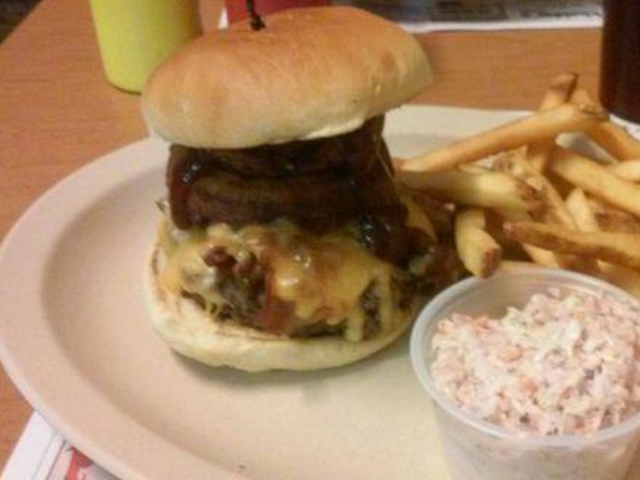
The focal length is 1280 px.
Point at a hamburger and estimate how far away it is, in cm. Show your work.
Location: (289, 193)
Endpoints: (284, 366), (295, 11)
Apparent span = √((295 − 284)² + (366 − 11)²) = 355 px
Physical span ≈ 12.9 cm
Depth = focal length × physical span ÷ apparent span = 1280 × 12.9 ÷ 355 = 46.5 cm
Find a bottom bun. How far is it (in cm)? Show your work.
Location: (247, 339)
Endpoints: (150, 319), (391, 342)
Apparent span = √((391 − 150)² + (342 − 319)²) = 242 px
Physical span ≈ 8.7 cm
Depth = focal length × physical span ÷ apparent span = 1280 × 8.7 ÷ 242 = 46.0 cm
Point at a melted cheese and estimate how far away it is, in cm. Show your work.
Location: (288, 269)
Endpoints: (162, 245), (391, 289)
Apparent span = √((391 − 162)² + (289 − 245)²) = 233 px
Physical span ≈ 8.4 cm
Depth = focal length × physical span ÷ apparent span = 1280 × 8.4 ÷ 233 = 46.1 cm
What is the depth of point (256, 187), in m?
0.463
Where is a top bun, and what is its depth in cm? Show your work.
Location: (284, 78)
Endpoints: (143, 104), (424, 55)
Apparent span = √((424 − 143)² + (104 − 55)²) = 285 px
Physical span ≈ 10.1 cm
Depth = focal length × physical span ÷ apparent span = 1280 × 10.1 ÷ 285 = 45.4 cm
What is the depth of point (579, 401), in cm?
39.8
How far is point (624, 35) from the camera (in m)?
0.621
